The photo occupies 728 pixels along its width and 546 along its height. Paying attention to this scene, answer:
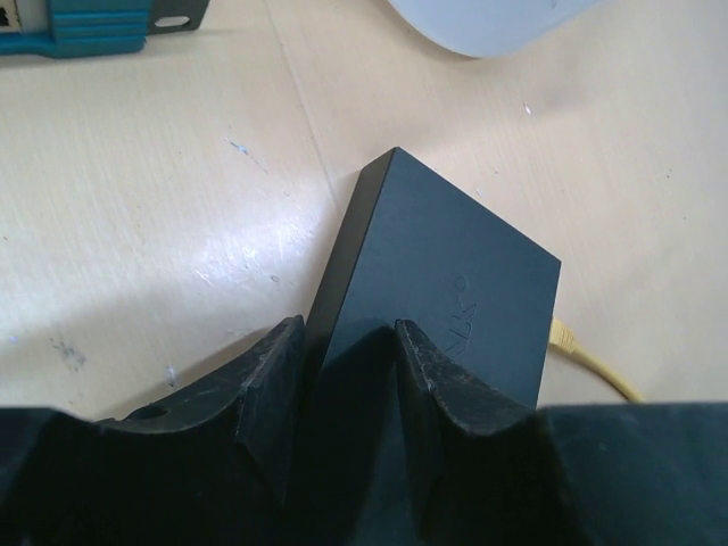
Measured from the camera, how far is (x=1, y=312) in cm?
11.7

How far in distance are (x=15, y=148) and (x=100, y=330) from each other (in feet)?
0.18

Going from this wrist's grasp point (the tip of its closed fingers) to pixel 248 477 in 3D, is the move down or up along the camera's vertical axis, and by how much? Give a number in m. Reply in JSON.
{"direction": "down", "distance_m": 0.019}

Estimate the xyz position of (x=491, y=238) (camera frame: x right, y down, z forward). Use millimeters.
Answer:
(51, -17, 180)

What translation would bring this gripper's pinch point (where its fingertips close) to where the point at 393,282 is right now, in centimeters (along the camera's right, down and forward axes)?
(1.5, -1.5, 0.4)

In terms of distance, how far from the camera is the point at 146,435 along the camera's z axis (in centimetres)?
4.4

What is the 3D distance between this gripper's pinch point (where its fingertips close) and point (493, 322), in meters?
0.06

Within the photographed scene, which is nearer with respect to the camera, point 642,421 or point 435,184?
point 642,421

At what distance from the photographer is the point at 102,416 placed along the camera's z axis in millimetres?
125

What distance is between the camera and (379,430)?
145 mm

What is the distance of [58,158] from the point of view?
0.13m

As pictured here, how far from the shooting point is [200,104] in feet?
0.49

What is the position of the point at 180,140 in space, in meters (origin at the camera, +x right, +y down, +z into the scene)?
(-0.062, -0.046, 0.146)

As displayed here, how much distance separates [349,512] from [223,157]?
0.12 m

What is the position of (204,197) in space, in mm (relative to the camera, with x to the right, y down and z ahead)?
(-54, -27, 148)

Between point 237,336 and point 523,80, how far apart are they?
0.21 m

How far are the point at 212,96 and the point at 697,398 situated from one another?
1.150 ft

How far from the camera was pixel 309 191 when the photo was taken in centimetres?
16.8

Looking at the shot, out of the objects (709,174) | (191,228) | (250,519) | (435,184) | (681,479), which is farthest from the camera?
(709,174)

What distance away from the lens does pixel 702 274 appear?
12.98 inches

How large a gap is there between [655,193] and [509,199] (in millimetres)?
155

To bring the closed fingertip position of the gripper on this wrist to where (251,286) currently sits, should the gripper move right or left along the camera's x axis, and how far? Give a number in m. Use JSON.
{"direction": "left", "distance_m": 0.034}

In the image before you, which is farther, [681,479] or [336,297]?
[336,297]

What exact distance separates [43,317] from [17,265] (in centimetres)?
1.6

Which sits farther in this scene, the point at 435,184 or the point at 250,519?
the point at 435,184

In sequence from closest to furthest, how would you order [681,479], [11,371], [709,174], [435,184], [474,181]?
[681,479]
[11,371]
[435,184]
[474,181]
[709,174]

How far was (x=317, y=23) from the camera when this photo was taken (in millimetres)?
180
